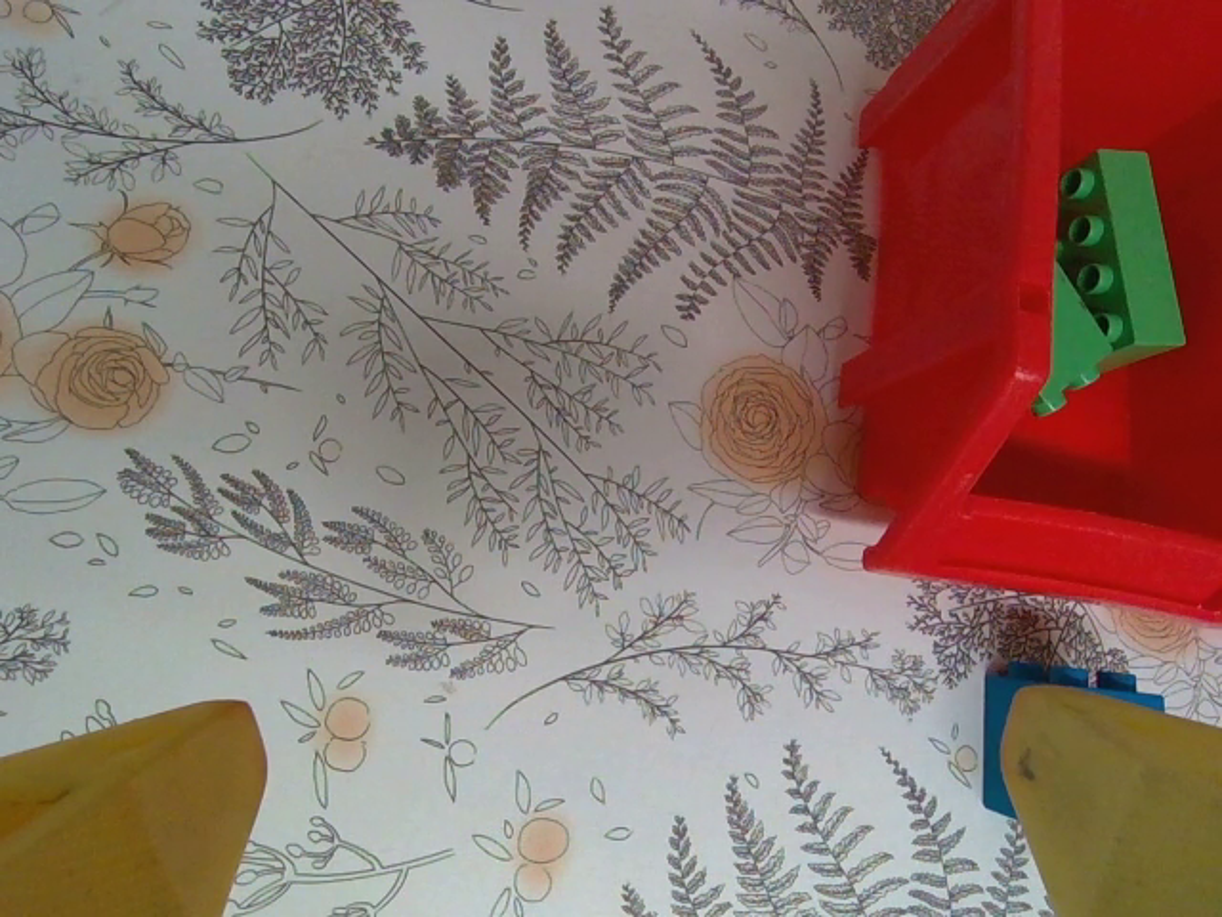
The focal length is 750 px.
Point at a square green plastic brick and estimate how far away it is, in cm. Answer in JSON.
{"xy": [1114, 247], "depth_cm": 22.3}
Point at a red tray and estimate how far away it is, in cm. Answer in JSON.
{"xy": [1051, 106], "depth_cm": 16.5}
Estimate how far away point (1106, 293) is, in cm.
22.5
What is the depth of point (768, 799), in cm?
20.3
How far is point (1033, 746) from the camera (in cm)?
8.8
